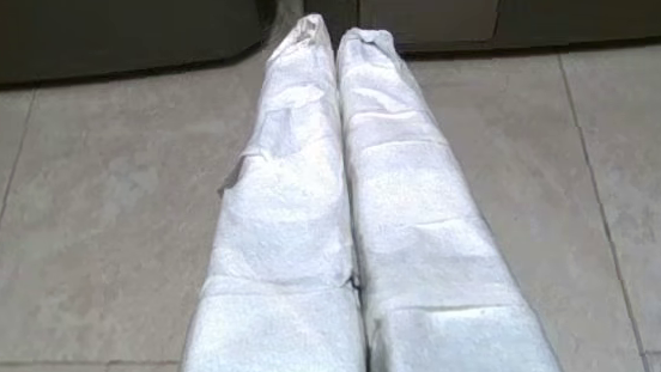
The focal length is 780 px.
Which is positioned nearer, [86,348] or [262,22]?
[86,348]

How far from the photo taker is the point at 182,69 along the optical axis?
97.9 cm

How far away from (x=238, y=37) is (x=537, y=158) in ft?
1.23

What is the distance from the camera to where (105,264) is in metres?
0.84

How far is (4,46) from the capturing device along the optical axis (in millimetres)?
895

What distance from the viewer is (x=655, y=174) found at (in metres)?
0.88

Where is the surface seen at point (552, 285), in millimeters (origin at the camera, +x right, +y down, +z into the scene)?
(216, 96, 809)

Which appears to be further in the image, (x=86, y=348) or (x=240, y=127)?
(x=240, y=127)

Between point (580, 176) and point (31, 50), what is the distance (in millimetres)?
646

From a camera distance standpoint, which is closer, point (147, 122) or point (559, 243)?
point (559, 243)

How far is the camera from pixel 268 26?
972 mm

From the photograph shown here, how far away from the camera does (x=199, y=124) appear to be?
933 mm

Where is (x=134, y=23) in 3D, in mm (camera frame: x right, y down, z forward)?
(-231, -191, 888)

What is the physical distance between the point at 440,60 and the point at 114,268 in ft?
1.51

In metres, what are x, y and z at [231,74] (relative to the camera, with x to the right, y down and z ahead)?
(-0.127, -0.141, 0.972)

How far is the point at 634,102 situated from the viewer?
36.59 inches

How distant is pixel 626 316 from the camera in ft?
2.59

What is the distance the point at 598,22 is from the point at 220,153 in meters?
0.47

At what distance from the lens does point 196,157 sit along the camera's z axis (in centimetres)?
90.7

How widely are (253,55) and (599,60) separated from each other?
1.388ft

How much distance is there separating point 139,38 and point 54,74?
126 mm
